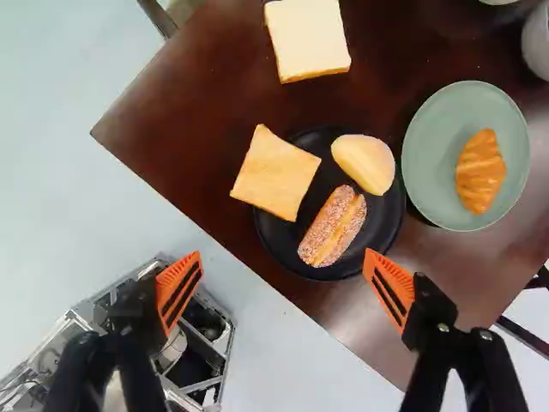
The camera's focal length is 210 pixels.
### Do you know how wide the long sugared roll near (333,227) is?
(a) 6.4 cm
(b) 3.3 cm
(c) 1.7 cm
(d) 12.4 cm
(a)

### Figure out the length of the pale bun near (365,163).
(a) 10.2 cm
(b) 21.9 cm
(a)

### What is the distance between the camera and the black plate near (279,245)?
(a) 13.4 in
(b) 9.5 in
(a)

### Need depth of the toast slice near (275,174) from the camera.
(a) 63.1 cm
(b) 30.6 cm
(b)

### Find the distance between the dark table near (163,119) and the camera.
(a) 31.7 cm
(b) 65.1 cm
(a)

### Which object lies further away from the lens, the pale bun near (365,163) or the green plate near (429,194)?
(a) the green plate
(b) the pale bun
(a)

